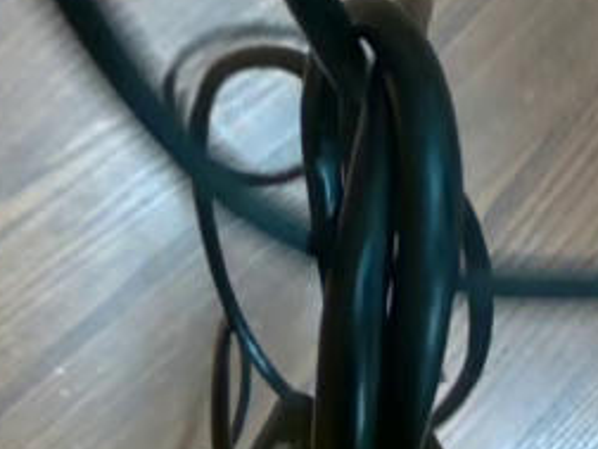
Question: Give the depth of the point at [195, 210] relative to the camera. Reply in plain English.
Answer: About 406 mm.

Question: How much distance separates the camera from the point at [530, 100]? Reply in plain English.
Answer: Close to 422 mm.

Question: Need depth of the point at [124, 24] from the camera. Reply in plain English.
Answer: About 407 mm.

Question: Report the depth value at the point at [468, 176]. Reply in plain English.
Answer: Estimated at 417 mm.

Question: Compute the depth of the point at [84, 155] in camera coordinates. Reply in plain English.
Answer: 403 mm from the camera.

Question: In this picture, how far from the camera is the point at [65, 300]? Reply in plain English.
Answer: 399 mm from the camera.

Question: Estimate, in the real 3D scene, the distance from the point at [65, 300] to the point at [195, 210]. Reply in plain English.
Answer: Around 78 mm.

